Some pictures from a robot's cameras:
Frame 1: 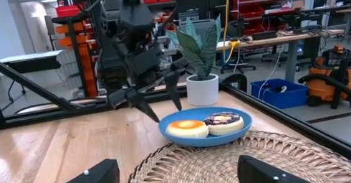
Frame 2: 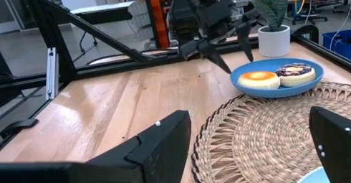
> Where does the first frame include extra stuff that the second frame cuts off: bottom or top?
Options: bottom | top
top
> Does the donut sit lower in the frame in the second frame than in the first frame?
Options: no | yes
no
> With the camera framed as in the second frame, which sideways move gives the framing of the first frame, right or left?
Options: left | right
right
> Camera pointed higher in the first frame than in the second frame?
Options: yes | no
yes
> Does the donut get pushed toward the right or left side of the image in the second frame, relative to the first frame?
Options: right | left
right
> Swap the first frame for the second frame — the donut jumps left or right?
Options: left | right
right
